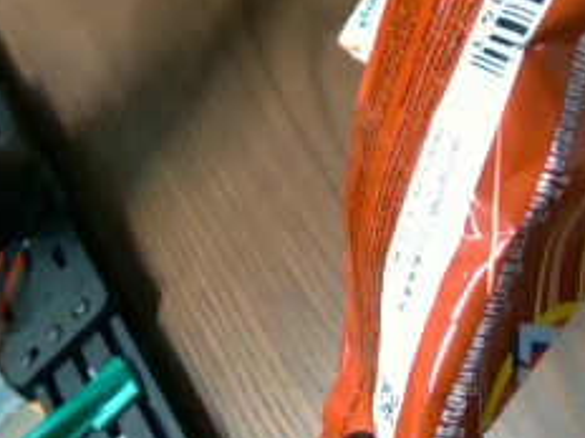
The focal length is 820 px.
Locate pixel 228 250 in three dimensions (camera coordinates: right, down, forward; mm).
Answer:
(-31, 16, 420)

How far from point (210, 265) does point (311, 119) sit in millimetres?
90

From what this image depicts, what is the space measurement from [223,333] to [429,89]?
1.090ft

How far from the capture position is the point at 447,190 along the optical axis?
79 millimetres

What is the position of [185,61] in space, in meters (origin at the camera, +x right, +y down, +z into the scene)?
(-0.060, -0.091, 0.480)

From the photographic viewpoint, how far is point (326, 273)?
38.7cm

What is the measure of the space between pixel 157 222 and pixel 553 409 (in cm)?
23.2

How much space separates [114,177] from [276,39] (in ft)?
0.395

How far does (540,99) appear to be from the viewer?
2.87 inches

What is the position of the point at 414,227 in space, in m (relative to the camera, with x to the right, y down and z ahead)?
(0.013, 0.001, 0.083)

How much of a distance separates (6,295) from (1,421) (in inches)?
49.29

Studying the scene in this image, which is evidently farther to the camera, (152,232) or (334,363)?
(152,232)

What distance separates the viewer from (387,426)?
0.083 m

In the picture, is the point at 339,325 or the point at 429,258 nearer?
the point at 429,258

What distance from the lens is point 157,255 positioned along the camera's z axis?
44.3 centimetres

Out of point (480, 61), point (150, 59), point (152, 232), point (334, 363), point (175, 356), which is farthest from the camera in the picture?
point (150, 59)

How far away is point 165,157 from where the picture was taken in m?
0.462

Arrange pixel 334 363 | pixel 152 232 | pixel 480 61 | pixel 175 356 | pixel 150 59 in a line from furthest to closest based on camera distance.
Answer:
pixel 150 59
pixel 152 232
pixel 175 356
pixel 334 363
pixel 480 61

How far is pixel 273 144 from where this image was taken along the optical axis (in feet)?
1.404

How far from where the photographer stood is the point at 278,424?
1.230 ft

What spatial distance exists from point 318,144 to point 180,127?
0.092 metres

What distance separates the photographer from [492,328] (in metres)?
0.077

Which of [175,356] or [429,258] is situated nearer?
[429,258]
